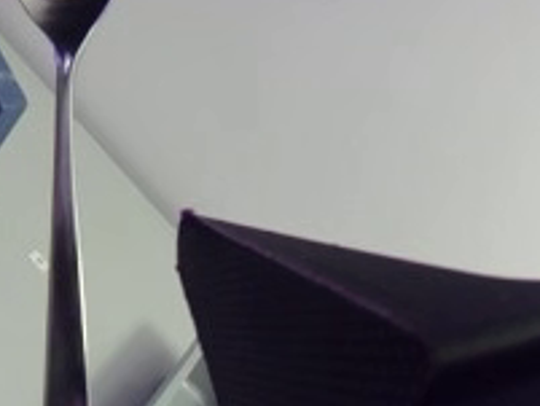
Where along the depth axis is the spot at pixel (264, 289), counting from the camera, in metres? Approximately 0.083 m
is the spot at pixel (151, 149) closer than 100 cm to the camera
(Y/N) Y
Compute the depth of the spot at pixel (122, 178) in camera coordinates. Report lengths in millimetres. Approximately 710 mm
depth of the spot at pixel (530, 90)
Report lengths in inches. Approximately 26.3 in
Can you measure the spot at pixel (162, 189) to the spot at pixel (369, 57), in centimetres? Approximately 29.1 cm
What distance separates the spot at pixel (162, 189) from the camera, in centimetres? Approximately 74.0 cm
